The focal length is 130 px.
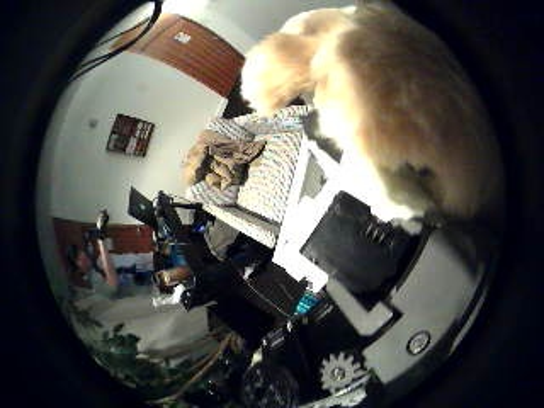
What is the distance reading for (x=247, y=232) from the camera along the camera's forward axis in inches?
28.64

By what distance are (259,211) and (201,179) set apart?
0.448 m

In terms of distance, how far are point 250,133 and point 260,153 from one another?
0.219 m

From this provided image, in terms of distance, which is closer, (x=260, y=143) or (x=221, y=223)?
(x=260, y=143)

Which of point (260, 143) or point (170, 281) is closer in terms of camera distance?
point (170, 281)

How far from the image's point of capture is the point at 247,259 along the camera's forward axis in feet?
3.046

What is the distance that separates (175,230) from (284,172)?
33.12 inches

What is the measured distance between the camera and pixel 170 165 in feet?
5.804

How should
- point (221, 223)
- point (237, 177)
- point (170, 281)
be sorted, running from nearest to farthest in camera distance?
1. point (170, 281)
2. point (237, 177)
3. point (221, 223)

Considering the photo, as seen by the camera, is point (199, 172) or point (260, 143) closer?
point (199, 172)

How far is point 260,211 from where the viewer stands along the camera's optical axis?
2.925 feet

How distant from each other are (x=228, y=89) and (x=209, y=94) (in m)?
0.471

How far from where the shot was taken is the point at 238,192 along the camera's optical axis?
1026mm

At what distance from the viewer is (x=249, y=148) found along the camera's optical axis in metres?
0.884

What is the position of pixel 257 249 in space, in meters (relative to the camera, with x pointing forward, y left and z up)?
(1.053, 0.104, -0.415)

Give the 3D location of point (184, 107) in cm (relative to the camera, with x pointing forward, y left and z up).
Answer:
(159.9, 144.3, 157.0)

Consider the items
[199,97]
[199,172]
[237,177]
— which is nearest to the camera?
[199,172]

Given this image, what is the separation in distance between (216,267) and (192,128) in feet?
7.555

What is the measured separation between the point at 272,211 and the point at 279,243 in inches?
17.23

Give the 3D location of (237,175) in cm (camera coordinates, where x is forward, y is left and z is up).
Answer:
(93.5, 24.3, 18.4)

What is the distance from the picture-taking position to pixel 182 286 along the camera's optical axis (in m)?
0.497

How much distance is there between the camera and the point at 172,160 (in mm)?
1769

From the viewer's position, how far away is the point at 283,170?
0.821 meters
